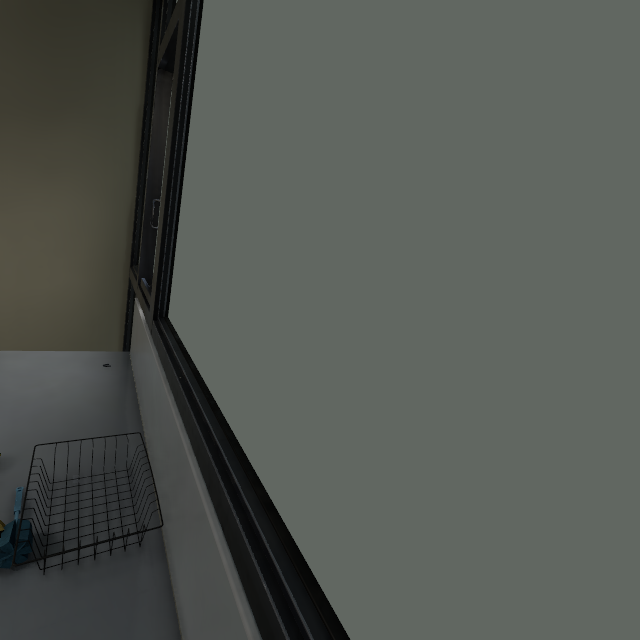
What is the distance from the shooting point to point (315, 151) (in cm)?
47.7

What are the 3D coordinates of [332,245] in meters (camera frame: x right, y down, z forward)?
(0.015, -0.091, 0.429)

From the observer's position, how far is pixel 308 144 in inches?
19.47

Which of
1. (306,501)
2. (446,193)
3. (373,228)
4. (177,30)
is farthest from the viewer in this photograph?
(177,30)

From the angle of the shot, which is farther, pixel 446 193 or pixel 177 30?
pixel 177 30

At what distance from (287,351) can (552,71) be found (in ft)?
1.322

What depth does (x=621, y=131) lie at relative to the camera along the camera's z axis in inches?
7.67

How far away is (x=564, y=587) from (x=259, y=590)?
0.361 meters

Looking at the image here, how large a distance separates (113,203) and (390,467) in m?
2.605

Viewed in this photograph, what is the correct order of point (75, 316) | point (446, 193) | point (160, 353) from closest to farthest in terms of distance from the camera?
point (446, 193) < point (160, 353) < point (75, 316)

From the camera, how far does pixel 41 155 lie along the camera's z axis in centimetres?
207.2

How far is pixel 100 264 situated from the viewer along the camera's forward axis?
2373 millimetres

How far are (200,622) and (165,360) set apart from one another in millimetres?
699

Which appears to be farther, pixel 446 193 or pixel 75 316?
pixel 75 316

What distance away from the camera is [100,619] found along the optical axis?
61.1 centimetres

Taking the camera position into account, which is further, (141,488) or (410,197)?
(141,488)

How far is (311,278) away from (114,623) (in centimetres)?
68.9

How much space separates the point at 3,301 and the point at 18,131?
99.9 cm

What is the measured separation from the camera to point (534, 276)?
0.752 ft

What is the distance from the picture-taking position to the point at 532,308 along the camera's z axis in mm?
229

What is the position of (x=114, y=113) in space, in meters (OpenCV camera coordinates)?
(-1.276, -1.282, 2.188)

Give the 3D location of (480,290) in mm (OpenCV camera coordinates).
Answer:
(119, -22, 261)

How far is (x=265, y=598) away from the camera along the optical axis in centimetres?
41.8
